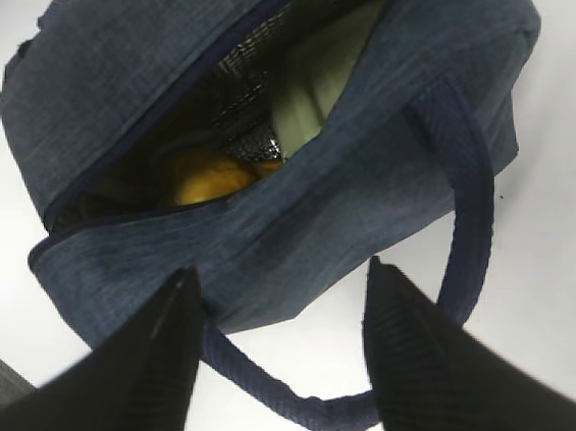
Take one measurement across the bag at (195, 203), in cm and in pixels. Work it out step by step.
Physical size: about 18.8 cm
Opposite edges: (35, 203), (492, 203)
Size in pixels = 492 - 35 = 457 px
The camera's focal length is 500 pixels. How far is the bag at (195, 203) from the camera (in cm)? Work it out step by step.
Depth = focal length * physical size / size in pixels = 500 * 18.8 / 457 = 20.6 cm
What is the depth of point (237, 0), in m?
0.173
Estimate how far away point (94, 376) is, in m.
0.075
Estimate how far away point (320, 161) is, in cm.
15.9
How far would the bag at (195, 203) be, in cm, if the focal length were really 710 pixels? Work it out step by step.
Depth = focal length * physical size / size in pixels = 710 * 18.8 / 457 = 29.2 cm
